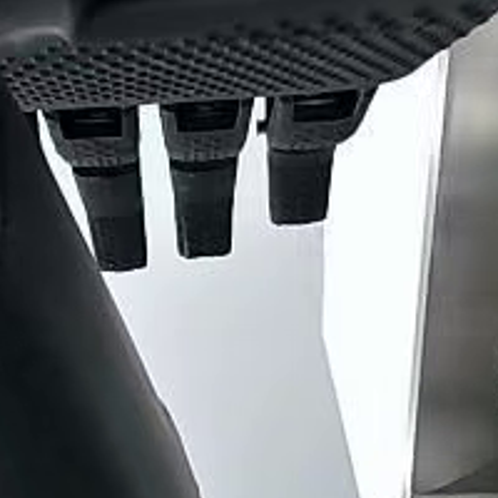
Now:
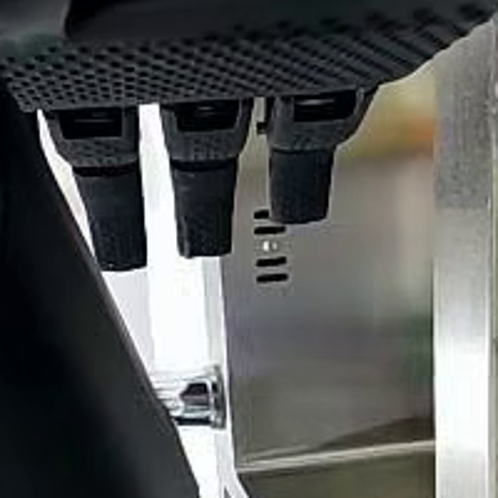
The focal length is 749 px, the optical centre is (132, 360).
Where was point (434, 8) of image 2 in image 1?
on the gripper
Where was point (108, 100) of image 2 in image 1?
on the gripper
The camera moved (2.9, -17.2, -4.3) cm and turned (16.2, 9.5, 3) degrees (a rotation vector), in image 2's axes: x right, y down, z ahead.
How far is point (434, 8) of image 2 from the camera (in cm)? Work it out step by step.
In image 1: it moves with the camera, so can't triangulate
Depth by eye: about 6.5 cm
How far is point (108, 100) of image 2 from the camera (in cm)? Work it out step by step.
In image 1: it moves with the camera, so can't triangulate
Depth by eye: about 8.8 cm
